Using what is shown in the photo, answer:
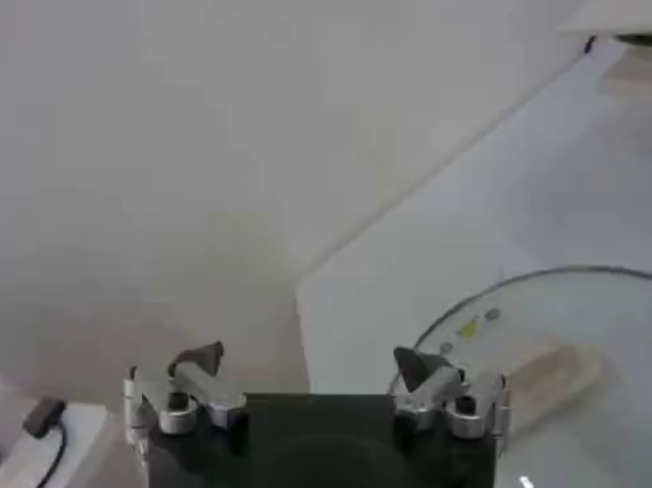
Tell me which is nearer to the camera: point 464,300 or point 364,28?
point 464,300

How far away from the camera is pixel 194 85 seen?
59.3cm

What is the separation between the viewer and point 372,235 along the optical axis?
70.2cm

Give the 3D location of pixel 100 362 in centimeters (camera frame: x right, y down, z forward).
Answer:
(-43.1, 22.7, 79.8)

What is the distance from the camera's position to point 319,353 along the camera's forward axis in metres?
0.58

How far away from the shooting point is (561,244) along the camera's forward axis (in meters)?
0.45

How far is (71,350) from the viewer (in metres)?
0.78

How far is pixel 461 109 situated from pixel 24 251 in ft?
2.37

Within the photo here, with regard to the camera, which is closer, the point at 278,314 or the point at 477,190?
the point at 477,190

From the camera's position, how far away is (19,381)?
791 mm

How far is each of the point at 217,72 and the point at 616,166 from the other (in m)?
0.49

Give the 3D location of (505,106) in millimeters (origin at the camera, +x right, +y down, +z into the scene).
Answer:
(264, -204, 672)

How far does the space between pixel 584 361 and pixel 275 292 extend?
52.8cm

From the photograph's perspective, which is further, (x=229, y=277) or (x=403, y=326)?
(x=229, y=277)

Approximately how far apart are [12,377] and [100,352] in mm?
185

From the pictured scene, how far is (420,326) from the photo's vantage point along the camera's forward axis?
19.45 inches

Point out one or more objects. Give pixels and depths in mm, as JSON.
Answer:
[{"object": "lid", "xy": [570, 385], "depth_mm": 318}]

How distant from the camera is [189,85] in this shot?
1.944ft
